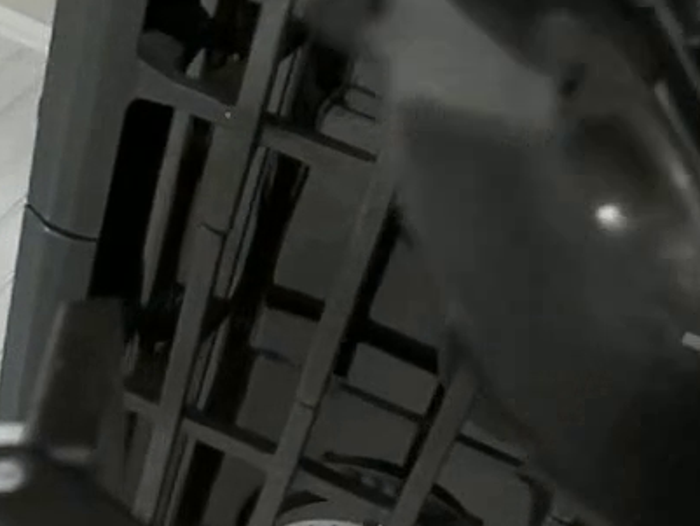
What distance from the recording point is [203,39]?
17.07 inches

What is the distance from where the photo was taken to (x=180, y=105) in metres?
0.44

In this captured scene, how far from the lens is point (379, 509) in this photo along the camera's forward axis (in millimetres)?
512

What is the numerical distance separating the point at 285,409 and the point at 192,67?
6.26 inches

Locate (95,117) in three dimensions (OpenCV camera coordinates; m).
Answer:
(-0.091, -0.052, 0.449)

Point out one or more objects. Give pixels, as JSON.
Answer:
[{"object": "lid", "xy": [587, 205]}]

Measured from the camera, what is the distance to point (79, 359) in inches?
5.38

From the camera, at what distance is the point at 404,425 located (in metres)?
0.52

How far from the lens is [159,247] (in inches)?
19.48

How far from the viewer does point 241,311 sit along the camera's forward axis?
51.3 cm

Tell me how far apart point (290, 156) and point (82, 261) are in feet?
0.31

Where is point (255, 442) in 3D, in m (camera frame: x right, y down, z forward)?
(-0.039, 0.072, 0.518)

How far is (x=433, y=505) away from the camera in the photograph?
0.53 m

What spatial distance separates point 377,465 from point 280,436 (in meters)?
0.05
